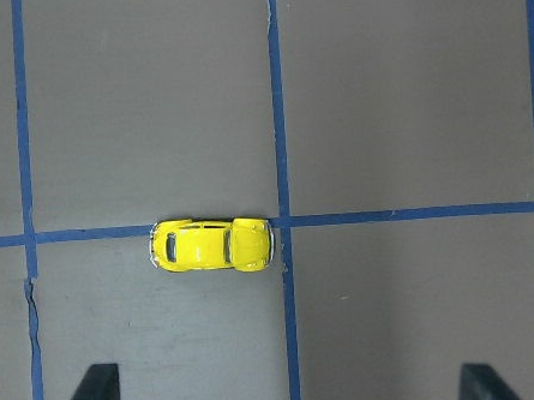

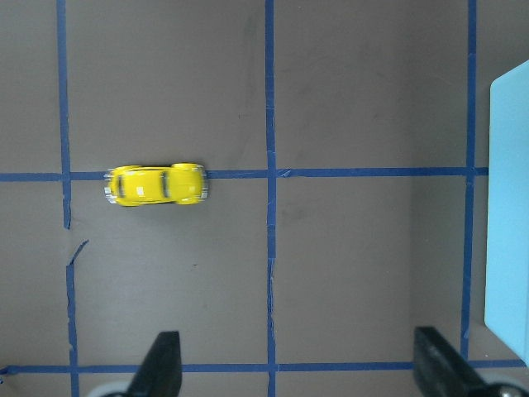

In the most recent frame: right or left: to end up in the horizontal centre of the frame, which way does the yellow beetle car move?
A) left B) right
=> B) right
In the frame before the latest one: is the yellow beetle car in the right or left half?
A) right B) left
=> B) left
